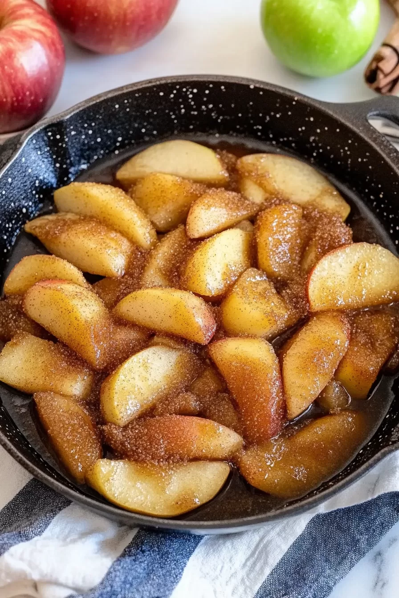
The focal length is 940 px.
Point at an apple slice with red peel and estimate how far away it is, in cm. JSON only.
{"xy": [158, 485], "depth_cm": 47.5}
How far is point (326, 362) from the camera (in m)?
0.500
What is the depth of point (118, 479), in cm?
47.4
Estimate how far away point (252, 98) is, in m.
0.601
